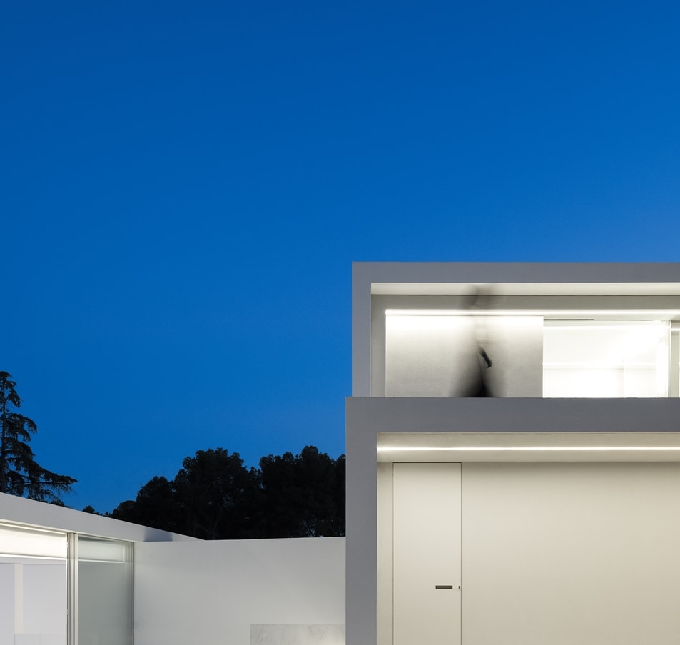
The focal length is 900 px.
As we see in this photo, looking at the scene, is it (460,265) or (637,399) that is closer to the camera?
(637,399)

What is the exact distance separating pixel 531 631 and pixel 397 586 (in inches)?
68.3

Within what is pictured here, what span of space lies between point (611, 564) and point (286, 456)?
141ft

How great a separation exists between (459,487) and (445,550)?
2.62 ft

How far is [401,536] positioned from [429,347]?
2.50m

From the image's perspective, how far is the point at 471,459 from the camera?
11140 mm

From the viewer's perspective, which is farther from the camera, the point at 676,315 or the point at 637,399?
the point at 676,315

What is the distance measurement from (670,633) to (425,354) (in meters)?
4.60

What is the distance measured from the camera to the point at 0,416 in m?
49.2

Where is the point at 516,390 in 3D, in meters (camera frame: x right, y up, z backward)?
(2.33, -0.90, -11.76)

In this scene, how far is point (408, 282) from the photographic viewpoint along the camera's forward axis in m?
11.4

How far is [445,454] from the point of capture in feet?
35.4

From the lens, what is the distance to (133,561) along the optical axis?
17154 millimetres

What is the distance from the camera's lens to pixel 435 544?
440 inches

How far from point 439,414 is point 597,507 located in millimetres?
3707

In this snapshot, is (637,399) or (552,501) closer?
(637,399)

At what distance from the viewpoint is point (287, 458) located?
53.2 metres

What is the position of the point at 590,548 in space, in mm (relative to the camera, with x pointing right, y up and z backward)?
(3141, -2832, -11139)

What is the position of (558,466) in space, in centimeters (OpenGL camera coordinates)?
(277, -183, -1129)

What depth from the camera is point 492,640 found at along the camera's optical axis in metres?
10.9

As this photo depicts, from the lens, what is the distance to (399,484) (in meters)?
11.3
